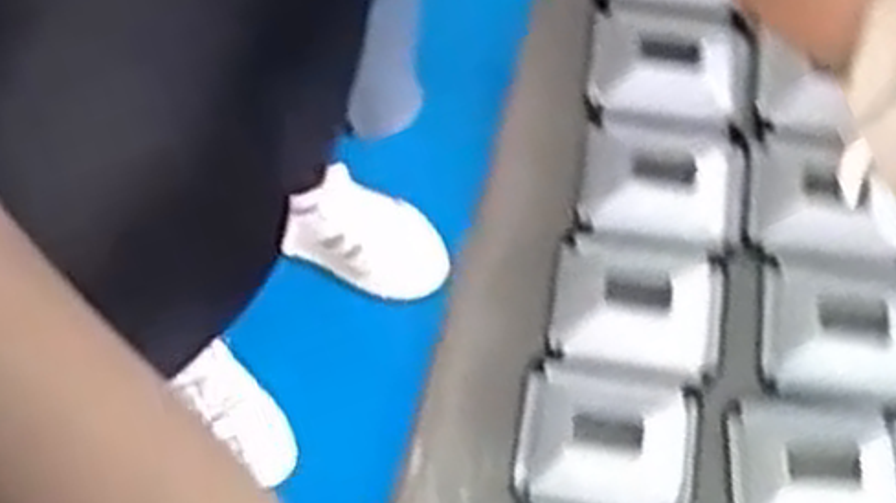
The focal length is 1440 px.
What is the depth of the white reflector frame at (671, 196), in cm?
70.2
